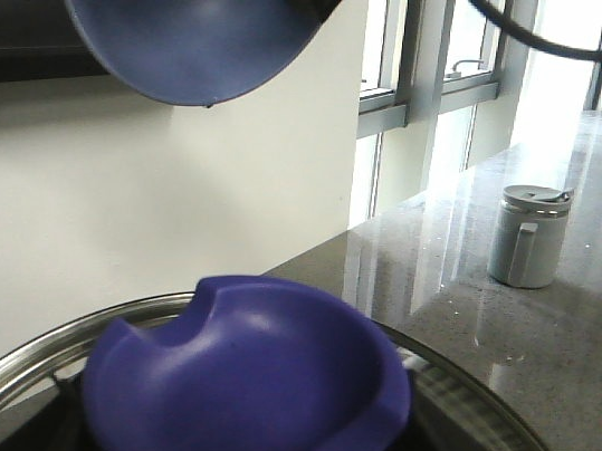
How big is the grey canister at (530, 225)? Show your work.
True size ~ 14.0 cm
Endpoints: (518, 286), (539, 187)
Apparent size = sqrt((539 - 518)**2 + (286 - 187)**2) = 101 px
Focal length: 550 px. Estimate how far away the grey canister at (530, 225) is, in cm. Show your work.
Depth = focal length * true size / apparent size = 550 * 14.0 / 101 = 76.2 cm
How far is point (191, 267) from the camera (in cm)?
66.1
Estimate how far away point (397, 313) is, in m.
0.694
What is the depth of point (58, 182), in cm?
49.5
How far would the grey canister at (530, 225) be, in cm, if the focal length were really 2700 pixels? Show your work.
Depth = focal length * true size / apparent size = 2700 * 14.0 / 101 = 374.3 cm
